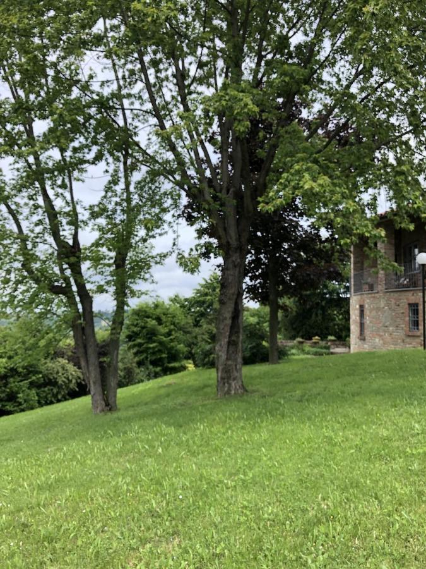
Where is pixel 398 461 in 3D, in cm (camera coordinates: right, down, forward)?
(178, 170, 426)

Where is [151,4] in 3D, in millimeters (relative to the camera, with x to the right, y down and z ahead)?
(-1053, -4803, 7625)

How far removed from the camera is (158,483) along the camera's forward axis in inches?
173

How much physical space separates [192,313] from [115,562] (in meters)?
21.4

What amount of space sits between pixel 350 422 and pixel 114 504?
327 cm

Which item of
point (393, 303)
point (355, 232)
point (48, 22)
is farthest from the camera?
point (393, 303)

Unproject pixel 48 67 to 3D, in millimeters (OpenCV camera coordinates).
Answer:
(-3329, -4382, 8961)

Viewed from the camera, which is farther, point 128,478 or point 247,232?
point 247,232

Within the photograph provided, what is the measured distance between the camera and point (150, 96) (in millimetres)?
9578

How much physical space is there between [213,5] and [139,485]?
9186 mm

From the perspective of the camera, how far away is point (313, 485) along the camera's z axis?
155 inches

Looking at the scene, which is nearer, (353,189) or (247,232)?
(353,189)

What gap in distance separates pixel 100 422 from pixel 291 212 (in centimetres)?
918

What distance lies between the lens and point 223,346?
948 centimetres

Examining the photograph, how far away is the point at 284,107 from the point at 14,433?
409 inches

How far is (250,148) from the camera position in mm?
14133

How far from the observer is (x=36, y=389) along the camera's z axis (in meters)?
24.1

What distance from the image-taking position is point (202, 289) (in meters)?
23.9

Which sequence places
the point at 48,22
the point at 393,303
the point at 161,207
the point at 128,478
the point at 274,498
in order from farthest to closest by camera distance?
the point at 393,303 → the point at 161,207 → the point at 48,22 → the point at 128,478 → the point at 274,498

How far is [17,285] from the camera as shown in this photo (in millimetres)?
9977

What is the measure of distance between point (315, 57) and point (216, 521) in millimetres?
9101

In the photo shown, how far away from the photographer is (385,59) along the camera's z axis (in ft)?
22.4

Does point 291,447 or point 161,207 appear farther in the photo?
point 161,207
